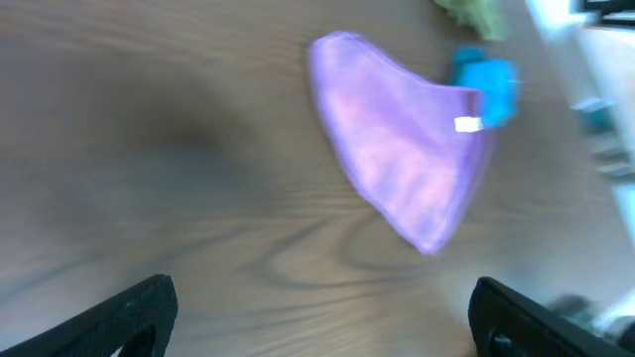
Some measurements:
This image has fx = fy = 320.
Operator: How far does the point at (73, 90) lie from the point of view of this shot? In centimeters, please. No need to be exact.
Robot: 27cm
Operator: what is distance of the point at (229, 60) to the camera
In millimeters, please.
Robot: 357mm
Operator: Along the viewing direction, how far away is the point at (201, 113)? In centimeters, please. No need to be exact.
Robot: 32cm
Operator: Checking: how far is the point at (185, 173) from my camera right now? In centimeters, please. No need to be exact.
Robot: 30cm
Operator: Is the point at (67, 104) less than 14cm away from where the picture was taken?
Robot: No
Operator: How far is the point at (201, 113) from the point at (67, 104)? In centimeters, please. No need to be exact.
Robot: 11cm
